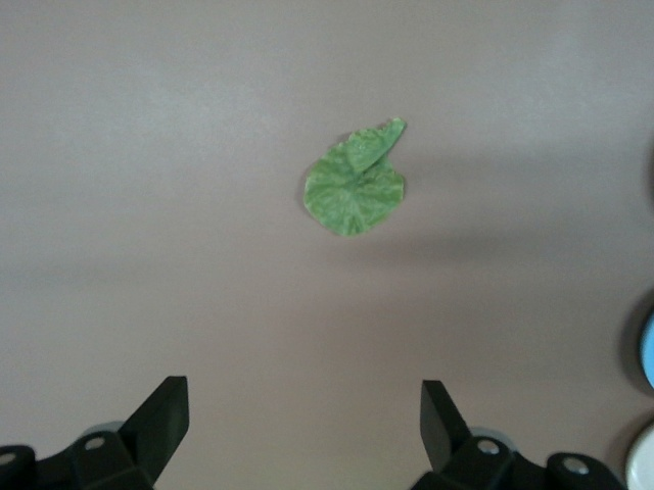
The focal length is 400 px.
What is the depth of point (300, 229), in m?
0.482
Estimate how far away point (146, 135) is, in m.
0.451
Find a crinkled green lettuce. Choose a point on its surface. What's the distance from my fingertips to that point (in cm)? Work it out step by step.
Where the fingertips would meet: at (305, 398), depth ≈ 16.4 cm
Crinkled green lettuce: at (353, 188), depth ≈ 46.1 cm
Ahead = object depth - fingertip depth = 46.1 - 16.4 = 29.7 cm
Right of the fingertips ≈ 3.7 cm
Down from the fingertips ≈ -13.3 cm
Total distance = √(ahead² + right² + down²) = √(29.7² + 3.7² + (-13.3)²) = 32.8 cm
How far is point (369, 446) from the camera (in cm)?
56.2
